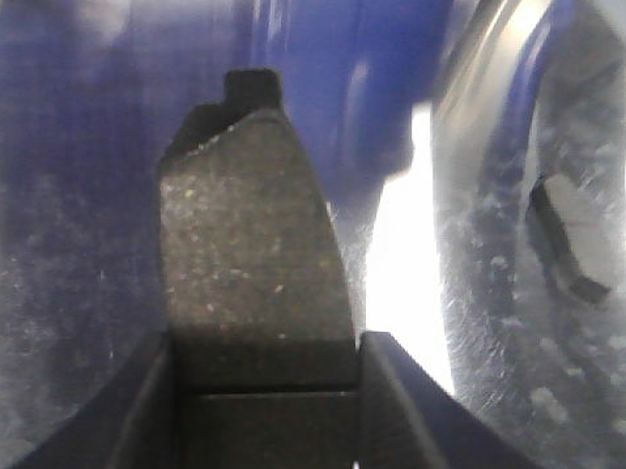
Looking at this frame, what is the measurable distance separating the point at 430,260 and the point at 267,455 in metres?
0.328

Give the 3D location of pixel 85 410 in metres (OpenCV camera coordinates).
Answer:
(-0.031, 0.024, 0.087)

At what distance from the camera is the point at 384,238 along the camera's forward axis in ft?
1.417

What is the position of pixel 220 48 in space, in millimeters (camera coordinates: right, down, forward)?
(-73, -146, 499)

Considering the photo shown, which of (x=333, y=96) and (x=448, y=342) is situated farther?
(x=333, y=96)

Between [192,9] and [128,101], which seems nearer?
[128,101]

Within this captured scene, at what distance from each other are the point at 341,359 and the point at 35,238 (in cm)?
29.2

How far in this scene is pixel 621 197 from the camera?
20.74 inches

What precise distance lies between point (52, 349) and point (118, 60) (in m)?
0.229

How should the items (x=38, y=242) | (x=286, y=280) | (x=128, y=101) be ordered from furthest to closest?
(x=128, y=101)
(x=38, y=242)
(x=286, y=280)

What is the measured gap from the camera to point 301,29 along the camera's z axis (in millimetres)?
544

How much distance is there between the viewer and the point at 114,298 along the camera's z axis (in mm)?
350

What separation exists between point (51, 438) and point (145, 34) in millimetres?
451

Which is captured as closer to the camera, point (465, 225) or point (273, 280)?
point (273, 280)

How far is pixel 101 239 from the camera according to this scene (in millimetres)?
368

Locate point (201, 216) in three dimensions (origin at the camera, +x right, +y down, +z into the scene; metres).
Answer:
(-0.019, -0.003, 0.111)

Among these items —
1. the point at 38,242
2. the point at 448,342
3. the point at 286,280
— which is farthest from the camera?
the point at 448,342

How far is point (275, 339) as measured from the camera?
0.114 metres

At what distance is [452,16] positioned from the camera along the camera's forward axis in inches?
24.49

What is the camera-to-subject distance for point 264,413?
11.6cm

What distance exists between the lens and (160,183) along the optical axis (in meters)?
0.110

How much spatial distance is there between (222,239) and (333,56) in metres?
0.449
